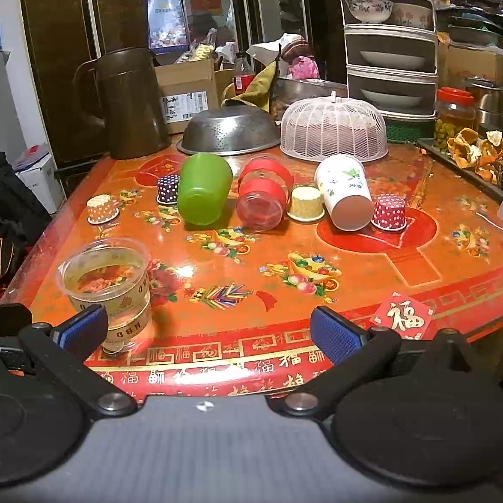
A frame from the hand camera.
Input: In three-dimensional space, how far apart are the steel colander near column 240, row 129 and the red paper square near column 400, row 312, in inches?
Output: Roughly 19.7 in
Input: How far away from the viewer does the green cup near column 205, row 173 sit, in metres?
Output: Roughly 0.392 m
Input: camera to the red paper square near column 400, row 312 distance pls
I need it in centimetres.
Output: Roughly 23.8 cm
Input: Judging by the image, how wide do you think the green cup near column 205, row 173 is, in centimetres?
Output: Roughly 6.2 cm
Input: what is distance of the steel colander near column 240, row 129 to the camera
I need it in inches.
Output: Roughly 25.1 in
